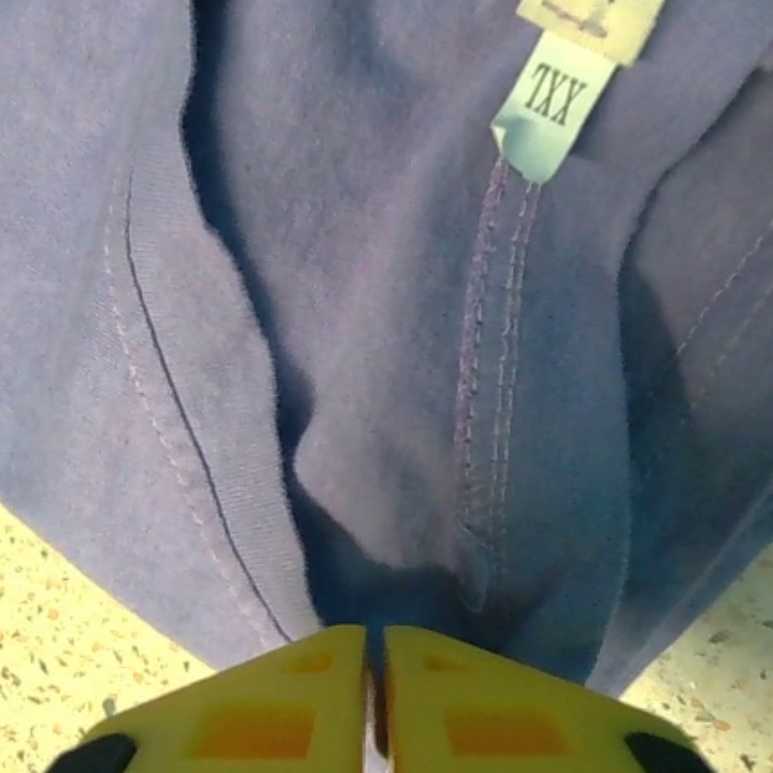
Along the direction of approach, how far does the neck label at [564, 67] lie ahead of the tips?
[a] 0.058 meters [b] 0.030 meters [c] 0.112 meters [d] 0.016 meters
[b] 0.030 meters
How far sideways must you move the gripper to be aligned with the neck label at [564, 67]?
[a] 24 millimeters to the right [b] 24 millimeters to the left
[a] 24 millimeters to the right
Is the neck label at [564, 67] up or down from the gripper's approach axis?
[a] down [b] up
[b] up
